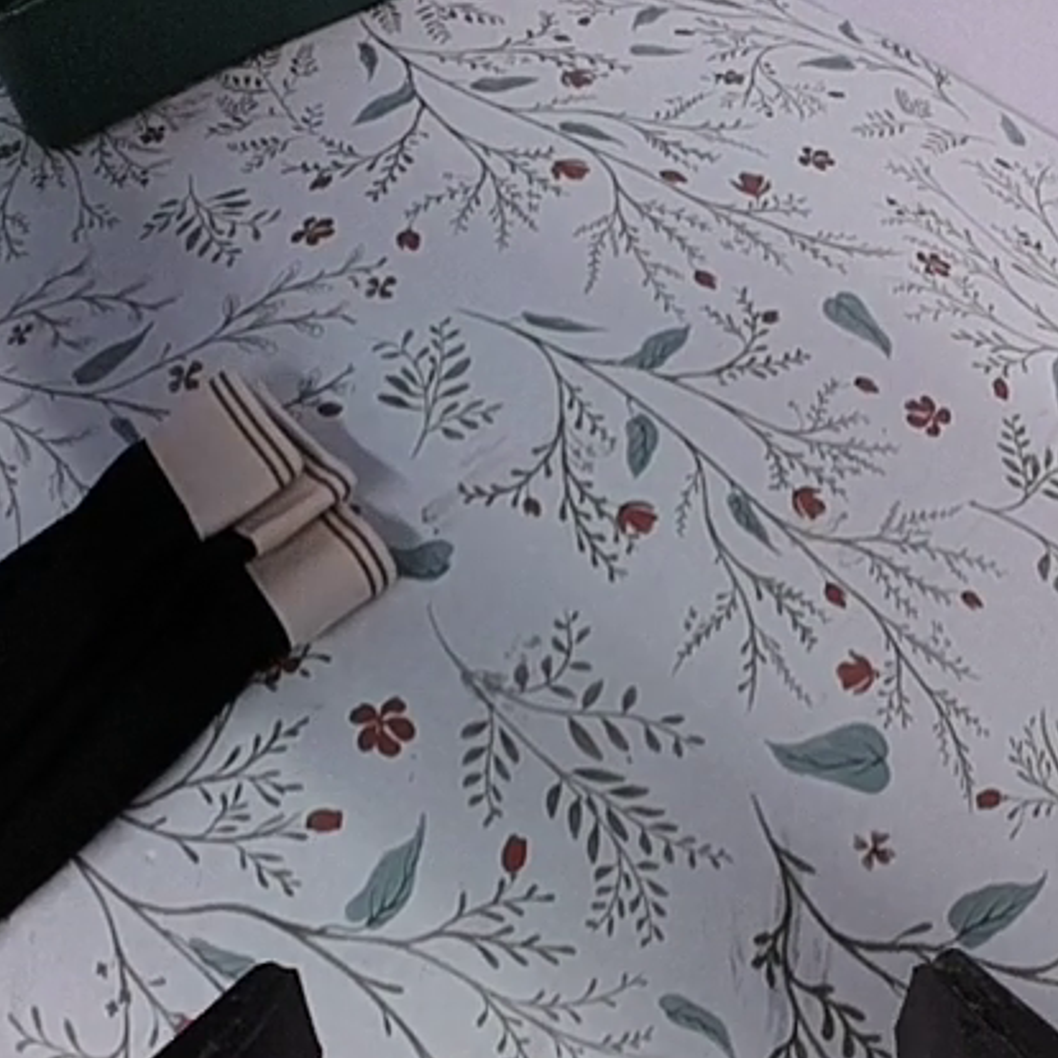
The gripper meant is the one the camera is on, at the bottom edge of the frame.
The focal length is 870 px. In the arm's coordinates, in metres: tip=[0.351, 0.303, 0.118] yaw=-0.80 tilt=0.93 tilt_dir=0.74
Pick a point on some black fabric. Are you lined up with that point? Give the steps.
Black fabric: at (169, 660)
Going straight down, the gripper lands at: (586, 1001)
Gap right in the image ≈ -0.109 m
Gap up in the image ≈ 0.080 m
Image right, in the arm's axes = (cos(yaw), sin(yaw)) = (cos(-0.80), sin(-0.80)) = (0.697, -0.717)
Image up, in the arm's axes = (-sin(yaw), cos(yaw)) = (0.717, 0.697)
Move = gap right × image right + gap up × image up = -0.109 × (0.697, -0.717) + 0.080 × (0.717, 0.697) = (-0.019, 0.134) m
Target = tip + move = (0.351, 0.303) + (-0.019, 0.134) = (0.332, 0.437) m
Length of the move = √((-0.019)² + 0.134²) = 0.135 m
Lined up (within 0.02 m)? 0.135 ≥ 0.02, so no
